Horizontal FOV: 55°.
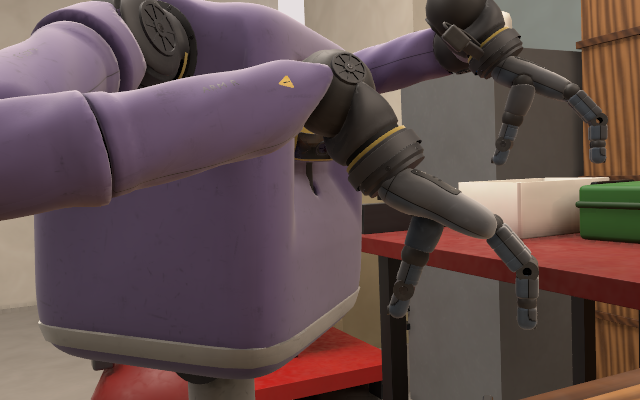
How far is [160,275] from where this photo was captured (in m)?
0.701

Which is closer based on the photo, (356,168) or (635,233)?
(356,168)

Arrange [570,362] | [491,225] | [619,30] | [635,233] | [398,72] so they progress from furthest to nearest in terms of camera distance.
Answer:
[570,362], [619,30], [635,233], [398,72], [491,225]

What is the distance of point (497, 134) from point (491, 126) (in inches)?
1.57

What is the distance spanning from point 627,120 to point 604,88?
0.549 ft

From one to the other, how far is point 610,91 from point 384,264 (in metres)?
1.383

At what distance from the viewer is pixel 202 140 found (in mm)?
408

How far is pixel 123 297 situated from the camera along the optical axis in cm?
72.0

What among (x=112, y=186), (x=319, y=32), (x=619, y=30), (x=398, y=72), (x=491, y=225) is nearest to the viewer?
(x=112, y=186)

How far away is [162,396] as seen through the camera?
64.94 inches

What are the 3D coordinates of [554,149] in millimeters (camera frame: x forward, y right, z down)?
(2505, 964, -208)

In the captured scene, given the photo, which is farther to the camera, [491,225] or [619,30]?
[619,30]

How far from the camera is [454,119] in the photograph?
8.480ft

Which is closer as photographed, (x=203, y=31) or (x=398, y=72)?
(x=203, y=31)

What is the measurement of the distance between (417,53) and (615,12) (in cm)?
172.3

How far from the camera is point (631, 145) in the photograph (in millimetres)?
2306

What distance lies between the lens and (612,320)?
2414mm

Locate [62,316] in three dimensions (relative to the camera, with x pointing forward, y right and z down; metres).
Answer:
(0.755, -0.319, 0.144)

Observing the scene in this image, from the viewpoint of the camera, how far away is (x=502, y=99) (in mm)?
2378

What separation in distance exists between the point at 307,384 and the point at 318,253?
217.6 centimetres

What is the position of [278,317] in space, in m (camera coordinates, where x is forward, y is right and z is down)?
(0.695, -0.047, 0.134)

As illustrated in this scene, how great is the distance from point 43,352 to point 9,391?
749mm

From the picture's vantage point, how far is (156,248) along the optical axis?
701 millimetres
